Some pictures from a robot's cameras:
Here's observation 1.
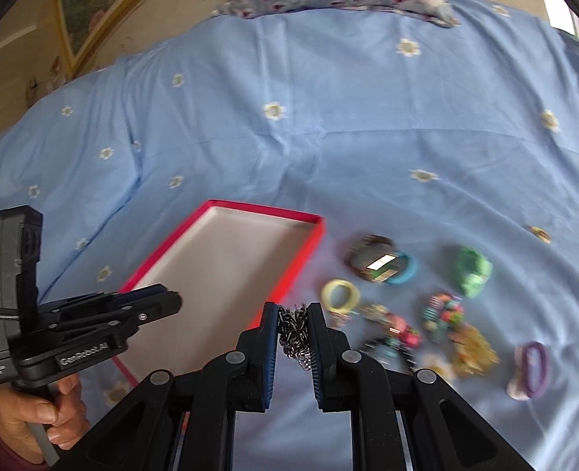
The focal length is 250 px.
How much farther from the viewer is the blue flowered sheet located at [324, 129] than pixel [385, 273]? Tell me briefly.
Around 8.7 inches deeper.
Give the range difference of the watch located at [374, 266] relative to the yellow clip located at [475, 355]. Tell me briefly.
Around 4.1 inches deeper.
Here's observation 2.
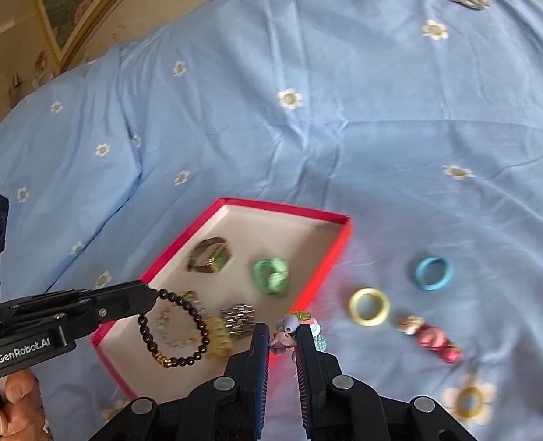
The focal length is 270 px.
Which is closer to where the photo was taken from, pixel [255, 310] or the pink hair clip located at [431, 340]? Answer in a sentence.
Pretty sure it's the pink hair clip located at [431, 340].
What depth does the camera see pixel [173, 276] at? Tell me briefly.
Roughly 13.6 inches.
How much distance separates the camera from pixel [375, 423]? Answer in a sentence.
Pixel [375, 423] sits about 2.1 inches away.
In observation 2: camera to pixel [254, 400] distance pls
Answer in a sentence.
The depth is 2.6 inches.
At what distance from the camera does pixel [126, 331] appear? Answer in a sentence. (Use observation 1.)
That's 5.0 inches.
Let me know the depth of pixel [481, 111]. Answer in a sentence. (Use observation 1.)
Pixel [481, 111] sits about 12.6 inches away.
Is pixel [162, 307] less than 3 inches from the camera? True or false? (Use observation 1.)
false
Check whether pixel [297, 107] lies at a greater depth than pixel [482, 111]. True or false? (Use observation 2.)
true
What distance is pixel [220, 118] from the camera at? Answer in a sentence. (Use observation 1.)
Pixel [220, 118] sits about 21.1 inches away.
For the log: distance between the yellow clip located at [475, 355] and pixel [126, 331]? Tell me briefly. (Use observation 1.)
Close to 10.0 inches.
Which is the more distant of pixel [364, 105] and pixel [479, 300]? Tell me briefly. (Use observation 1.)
Looks like pixel [364, 105].
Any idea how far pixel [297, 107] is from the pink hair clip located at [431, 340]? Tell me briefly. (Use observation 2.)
About 17.5 inches apart.
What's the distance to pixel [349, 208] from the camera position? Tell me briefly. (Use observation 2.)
Estimated at 13.5 inches.
